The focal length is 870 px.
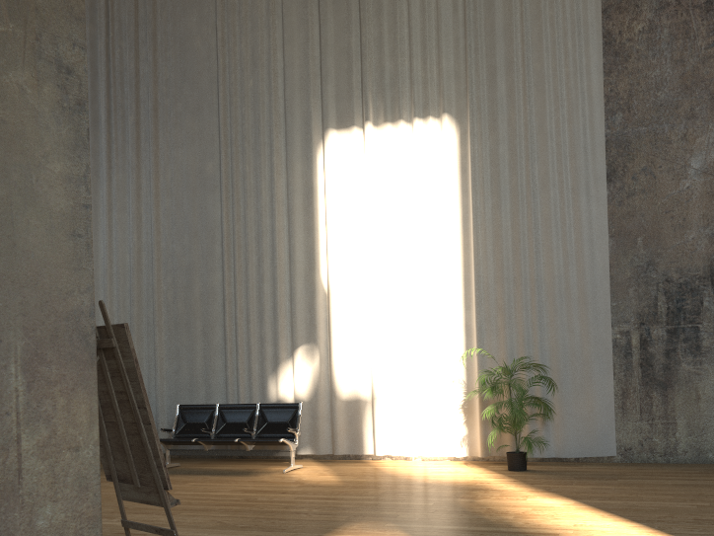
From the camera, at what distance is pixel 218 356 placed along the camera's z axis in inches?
479

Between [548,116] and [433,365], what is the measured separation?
3.36m

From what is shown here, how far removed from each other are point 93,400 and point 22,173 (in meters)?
1.15

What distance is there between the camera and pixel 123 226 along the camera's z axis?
1287 cm

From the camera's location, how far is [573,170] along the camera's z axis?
35.5 feet

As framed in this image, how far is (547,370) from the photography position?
988 cm

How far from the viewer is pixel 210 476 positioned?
33.3 ft

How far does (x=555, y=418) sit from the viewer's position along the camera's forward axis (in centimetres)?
1061

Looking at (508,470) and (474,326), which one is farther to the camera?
(474,326)

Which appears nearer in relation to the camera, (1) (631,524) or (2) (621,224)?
(1) (631,524)

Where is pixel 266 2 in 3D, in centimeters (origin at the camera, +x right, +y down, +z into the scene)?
(-125, -362, 1244)

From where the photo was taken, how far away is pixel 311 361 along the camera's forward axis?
11.7m

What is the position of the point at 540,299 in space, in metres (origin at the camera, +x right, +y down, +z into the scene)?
(2.26, 0.40, 10.79)

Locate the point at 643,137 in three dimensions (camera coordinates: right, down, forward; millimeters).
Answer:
(3418, -1528, 10758)

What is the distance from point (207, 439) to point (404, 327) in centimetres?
292

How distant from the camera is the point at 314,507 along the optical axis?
7.63 meters

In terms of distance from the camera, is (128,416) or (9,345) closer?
(9,345)

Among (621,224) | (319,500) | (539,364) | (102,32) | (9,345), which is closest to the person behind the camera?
(9,345)

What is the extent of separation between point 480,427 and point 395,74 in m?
4.69

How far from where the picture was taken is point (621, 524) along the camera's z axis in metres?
6.49

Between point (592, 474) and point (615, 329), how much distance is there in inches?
78.7

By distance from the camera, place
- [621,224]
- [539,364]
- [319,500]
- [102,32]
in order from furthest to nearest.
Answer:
1. [102,32]
2. [621,224]
3. [539,364]
4. [319,500]

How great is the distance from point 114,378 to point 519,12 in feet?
26.9
